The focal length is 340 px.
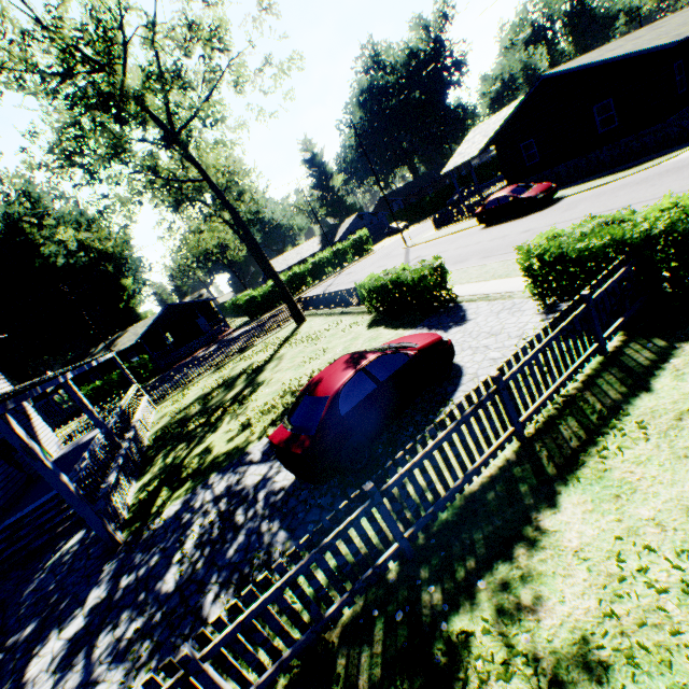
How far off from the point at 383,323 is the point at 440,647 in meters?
12.0

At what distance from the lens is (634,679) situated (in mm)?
2773

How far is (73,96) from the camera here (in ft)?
53.2

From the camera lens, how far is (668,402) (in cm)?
485

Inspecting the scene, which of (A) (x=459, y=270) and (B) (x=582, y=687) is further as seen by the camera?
(A) (x=459, y=270)

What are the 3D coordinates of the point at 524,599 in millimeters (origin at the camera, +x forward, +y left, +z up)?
(3611, -1890, -2669)

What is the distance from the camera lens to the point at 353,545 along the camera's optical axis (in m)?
4.32

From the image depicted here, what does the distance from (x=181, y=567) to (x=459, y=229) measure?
27156mm

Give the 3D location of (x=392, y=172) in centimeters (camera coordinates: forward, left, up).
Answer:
(7650, -1064, 3813)

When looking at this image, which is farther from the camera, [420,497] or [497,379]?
[497,379]

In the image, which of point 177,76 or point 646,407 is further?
point 177,76

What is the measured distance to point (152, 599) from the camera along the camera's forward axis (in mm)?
6391

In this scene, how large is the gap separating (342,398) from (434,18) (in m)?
80.7

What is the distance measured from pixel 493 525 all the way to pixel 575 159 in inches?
1088

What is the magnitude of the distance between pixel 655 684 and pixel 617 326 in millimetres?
5538

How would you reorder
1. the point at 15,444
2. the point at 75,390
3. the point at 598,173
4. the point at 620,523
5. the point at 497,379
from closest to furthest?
1. the point at 620,523
2. the point at 497,379
3. the point at 15,444
4. the point at 75,390
5. the point at 598,173

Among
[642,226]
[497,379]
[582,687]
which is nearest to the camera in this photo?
[582,687]

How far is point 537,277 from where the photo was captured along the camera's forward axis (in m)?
8.74

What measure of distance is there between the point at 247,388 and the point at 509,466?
1316 cm

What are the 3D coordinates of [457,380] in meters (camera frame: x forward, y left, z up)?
(7.99, -2.61, -0.84)

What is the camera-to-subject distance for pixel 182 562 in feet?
22.5

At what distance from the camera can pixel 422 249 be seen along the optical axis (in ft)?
91.8

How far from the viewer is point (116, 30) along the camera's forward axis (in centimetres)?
1557
